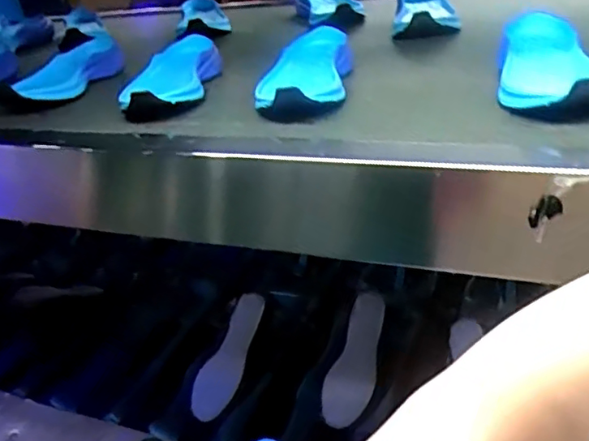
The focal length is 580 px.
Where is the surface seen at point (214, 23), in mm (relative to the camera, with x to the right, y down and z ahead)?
(-151, -371, 1098)

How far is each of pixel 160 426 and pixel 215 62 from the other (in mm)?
517

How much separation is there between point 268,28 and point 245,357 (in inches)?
24.39

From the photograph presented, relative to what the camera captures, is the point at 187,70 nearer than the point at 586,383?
No

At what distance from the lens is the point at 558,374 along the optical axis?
235 millimetres

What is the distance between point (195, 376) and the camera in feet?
2.98

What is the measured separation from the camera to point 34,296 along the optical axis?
3.364 ft

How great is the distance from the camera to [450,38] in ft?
2.69

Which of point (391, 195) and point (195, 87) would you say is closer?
point (195, 87)

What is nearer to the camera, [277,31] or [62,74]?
[62,74]

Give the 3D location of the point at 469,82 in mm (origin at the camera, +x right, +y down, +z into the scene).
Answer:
(202, -160, 674)

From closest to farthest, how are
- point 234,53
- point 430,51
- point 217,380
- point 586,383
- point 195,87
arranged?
point 586,383
point 195,87
point 430,51
point 217,380
point 234,53

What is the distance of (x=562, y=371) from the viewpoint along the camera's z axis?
236 mm

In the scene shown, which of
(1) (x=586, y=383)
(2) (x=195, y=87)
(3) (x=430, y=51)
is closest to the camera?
(1) (x=586, y=383)

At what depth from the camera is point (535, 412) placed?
0.23m

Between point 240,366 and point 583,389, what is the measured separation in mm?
716

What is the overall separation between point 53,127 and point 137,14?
0.94m

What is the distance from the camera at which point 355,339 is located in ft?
2.90

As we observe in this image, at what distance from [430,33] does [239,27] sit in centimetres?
42.2

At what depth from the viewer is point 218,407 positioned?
86.6 centimetres

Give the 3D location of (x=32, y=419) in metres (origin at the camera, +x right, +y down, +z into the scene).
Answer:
(-0.376, 0.287, 0.839)

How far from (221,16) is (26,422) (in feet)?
2.54

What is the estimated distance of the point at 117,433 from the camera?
79.5 centimetres
